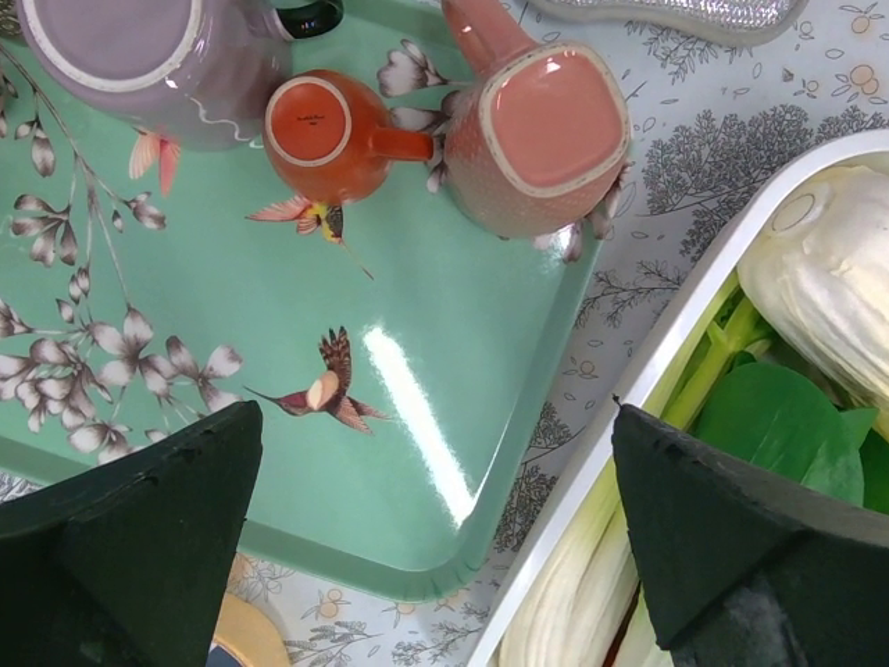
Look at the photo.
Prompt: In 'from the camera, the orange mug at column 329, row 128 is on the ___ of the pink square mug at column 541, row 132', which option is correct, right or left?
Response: left

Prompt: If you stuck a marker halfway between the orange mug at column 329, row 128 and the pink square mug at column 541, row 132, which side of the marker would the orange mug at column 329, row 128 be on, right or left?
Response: left

